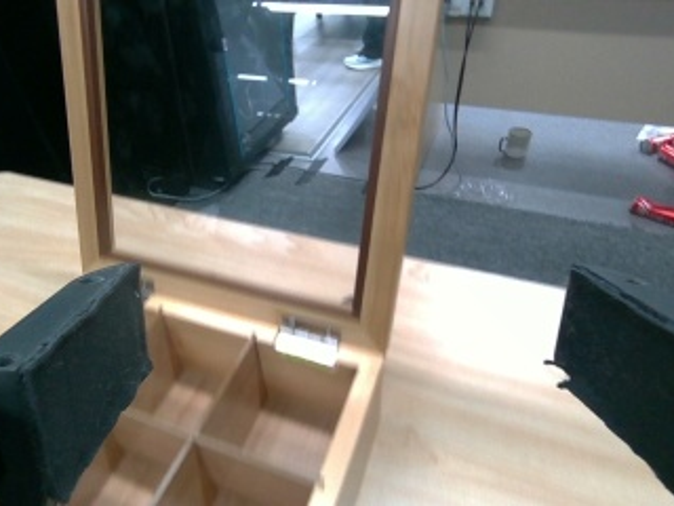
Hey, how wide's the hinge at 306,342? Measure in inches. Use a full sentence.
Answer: Measured across, the hinge at 306,342 comes to 0.9 inches.
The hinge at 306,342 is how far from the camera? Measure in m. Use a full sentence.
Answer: The hinge at 306,342 has a depth from the camera of 0.279 metres.
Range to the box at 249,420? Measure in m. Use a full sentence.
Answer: Along the camera's viewing axis, the box at 249,420 is 0.305 metres out.
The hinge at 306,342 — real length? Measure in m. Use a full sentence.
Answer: The real-world length of the hinge at 306,342 comes to approximately 0.038 metres.
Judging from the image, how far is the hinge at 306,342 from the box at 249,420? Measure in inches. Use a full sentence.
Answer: The direct distance between the hinge at 306,342 and the box at 249,420 works out to 2.9 inches.
